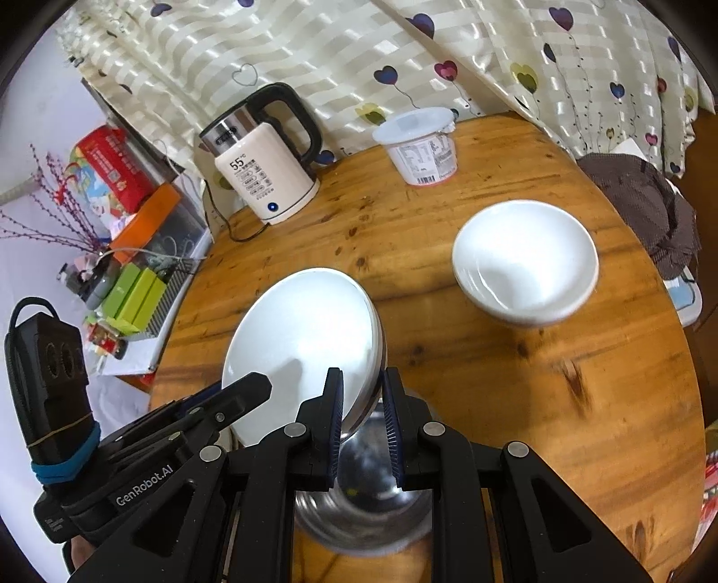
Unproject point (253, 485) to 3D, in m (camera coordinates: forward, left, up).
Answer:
(0.053, 0.025, -0.044)

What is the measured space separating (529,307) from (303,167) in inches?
17.93

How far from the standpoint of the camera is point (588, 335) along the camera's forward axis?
16.5 cm

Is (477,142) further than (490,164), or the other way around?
(477,142)

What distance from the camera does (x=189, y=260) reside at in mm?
637

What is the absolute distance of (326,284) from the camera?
6.51 inches

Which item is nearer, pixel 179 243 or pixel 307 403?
pixel 307 403

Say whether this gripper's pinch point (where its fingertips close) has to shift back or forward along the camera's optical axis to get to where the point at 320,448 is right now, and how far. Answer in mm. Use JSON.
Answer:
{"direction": "back", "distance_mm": 58}

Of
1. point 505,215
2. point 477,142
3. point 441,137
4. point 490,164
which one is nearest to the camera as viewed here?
point 505,215

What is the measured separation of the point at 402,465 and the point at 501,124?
56.0 cm

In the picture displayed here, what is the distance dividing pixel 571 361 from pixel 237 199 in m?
0.810

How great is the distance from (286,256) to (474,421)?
13.79 inches

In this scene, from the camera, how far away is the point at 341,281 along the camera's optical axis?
6.09 inches

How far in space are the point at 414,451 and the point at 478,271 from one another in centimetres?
15.8

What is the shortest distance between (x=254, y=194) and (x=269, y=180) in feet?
0.134

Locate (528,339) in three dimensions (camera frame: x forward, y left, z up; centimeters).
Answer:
(19.1, -13.7, -2.8)

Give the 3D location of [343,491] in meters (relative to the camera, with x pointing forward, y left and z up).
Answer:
(0.187, 0.012, -0.152)

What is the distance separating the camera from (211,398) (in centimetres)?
12.7

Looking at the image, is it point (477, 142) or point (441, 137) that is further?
point (477, 142)

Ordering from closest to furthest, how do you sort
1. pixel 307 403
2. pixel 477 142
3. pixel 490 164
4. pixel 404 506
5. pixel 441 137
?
pixel 307 403 < pixel 404 506 < pixel 441 137 < pixel 490 164 < pixel 477 142

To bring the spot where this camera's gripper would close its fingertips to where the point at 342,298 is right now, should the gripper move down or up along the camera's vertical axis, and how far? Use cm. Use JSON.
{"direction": "up", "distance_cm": 4.0}

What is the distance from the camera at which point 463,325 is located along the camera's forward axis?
22.6 cm

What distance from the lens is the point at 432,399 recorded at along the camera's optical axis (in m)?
0.204

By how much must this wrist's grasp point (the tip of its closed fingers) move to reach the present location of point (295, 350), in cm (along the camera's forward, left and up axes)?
(5.5, 4.5, 0.5)

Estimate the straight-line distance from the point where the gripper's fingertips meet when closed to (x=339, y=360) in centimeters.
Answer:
4.1

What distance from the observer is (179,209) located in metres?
0.672

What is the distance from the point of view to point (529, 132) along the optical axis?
33.9 cm
